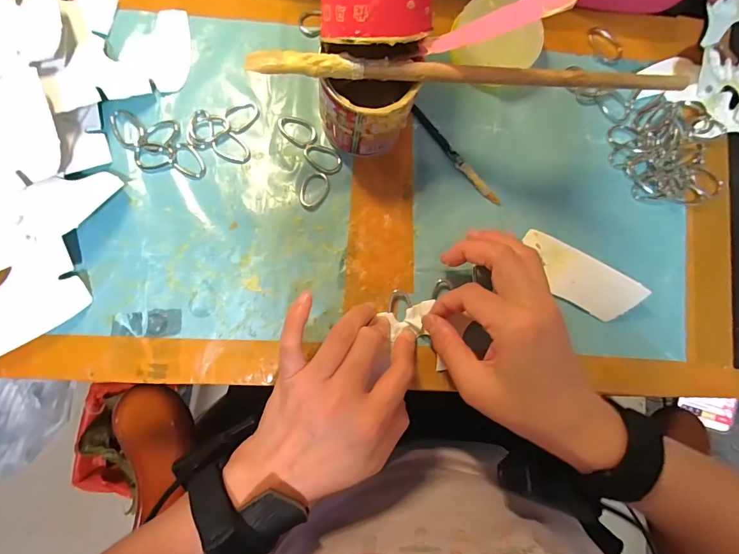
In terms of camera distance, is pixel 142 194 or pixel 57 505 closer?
pixel 142 194

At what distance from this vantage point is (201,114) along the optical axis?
295 mm

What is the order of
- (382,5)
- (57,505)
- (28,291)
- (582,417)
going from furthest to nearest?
(57,505), (28,291), (582,417), (382,5)

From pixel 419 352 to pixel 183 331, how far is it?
0.578 ft

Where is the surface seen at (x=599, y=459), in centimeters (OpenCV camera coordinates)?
(13.6, 10.8, 23.5)

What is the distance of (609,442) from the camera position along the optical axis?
0.238 m

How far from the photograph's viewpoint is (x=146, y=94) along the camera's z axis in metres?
0.285

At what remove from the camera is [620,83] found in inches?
9.86

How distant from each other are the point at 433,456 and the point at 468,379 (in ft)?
0.522

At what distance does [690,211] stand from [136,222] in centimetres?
44.1

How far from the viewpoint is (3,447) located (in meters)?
0.847

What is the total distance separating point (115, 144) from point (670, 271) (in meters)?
0.444

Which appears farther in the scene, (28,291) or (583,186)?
(583,186)

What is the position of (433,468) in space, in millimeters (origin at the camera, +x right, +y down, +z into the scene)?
(57, 173, 355)

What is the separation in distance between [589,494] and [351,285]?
0.208 m

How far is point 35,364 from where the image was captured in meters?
0.273

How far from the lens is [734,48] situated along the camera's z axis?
35.0 centimetres

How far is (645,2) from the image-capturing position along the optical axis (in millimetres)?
323

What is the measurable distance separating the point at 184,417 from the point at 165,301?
163 millimetres

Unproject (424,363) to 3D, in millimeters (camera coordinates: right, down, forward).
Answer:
(41, 66, 301)

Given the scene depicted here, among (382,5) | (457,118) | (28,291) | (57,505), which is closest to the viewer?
(382,5)

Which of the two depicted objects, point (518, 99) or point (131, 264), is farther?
point (518, 99)

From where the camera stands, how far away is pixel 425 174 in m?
0.311
